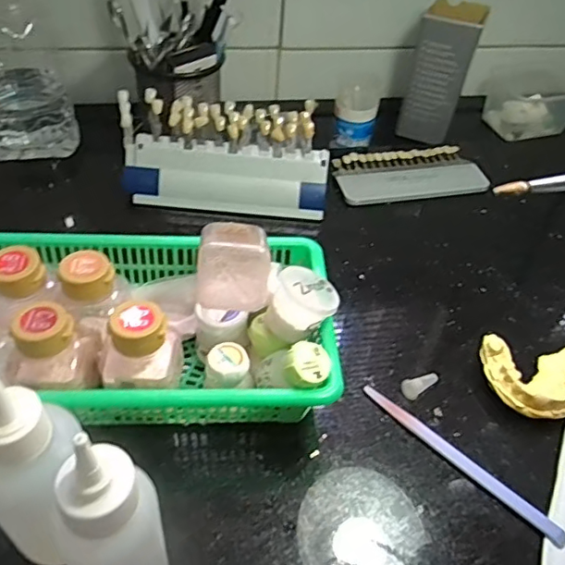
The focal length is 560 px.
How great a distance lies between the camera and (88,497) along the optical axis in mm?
189

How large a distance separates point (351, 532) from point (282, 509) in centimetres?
4.0

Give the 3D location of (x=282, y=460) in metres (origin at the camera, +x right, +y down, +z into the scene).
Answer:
(0.000, 0.107, 0.335)

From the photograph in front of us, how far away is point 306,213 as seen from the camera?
1.597 feet

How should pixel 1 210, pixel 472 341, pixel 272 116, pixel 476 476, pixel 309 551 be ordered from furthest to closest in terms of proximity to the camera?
1. pixel 1 210
2. pixel 272 116
3. pixel 472 341
4. pixel 476 476
5. pixel 309 551

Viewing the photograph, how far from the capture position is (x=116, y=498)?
0.192m

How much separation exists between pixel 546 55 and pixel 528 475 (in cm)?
55.3

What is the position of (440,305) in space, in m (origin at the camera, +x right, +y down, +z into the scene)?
(0.123, 0.018, 0.434)

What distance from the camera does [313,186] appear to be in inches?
18.94

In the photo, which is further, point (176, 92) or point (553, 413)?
point (176, 92)

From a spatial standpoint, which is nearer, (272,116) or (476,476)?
(476,476)

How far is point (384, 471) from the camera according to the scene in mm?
335

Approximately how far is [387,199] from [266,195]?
0.377 feet

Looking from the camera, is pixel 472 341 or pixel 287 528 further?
pixel 472 341

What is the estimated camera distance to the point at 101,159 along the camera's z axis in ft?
1.924

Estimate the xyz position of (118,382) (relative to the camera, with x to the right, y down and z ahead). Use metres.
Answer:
(-0.092, 0.056, 0.312)

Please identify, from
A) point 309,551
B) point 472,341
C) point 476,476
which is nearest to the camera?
point 309,551

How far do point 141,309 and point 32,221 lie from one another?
1.286ft

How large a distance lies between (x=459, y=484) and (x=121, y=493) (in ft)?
0.717

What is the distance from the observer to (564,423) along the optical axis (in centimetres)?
36.0

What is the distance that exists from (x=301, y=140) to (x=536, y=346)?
251mm

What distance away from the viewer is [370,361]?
39.0 cm

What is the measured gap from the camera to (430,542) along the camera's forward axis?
30.9cm
